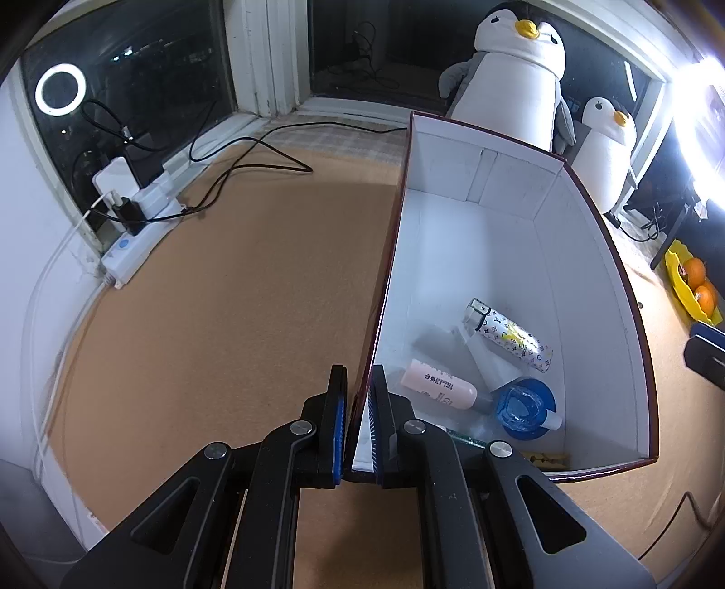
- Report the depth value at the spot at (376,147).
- 38.8 cm
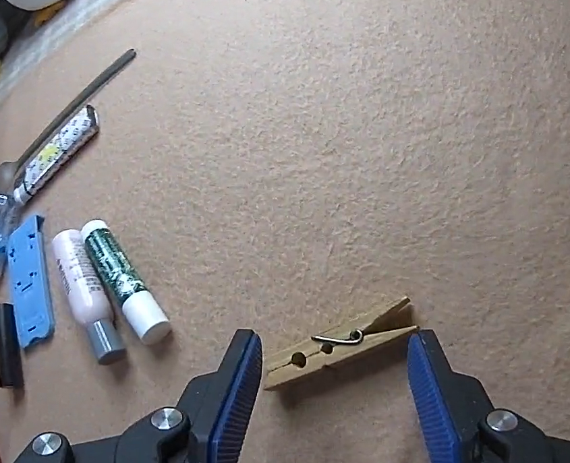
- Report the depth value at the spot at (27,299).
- 22.2 cm
